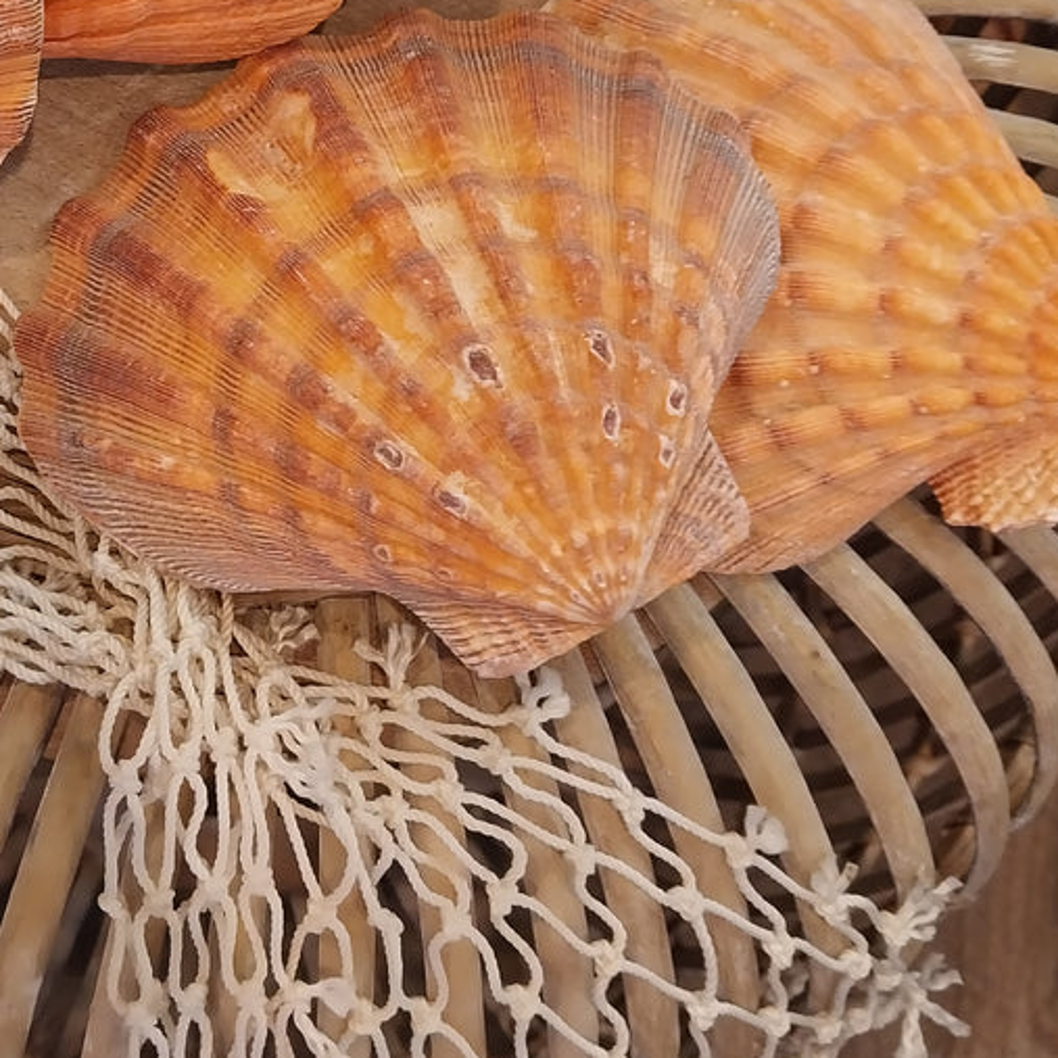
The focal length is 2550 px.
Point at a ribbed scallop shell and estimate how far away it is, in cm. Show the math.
Position in the image: (414, 332)
Endpoints: (26, 366), (760, 299)
Span in pixels = sqrt((760 - 26)**2 + (366 - 299)**2) = 737 px
Actual span ~ 12.5 cm
Distance from the camera = focal length * actual span / span in pixels = 2550 * 12.5 / 737 = 43.2 cm
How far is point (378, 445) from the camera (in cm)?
41.9
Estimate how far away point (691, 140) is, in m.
0.442
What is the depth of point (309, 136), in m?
0.443
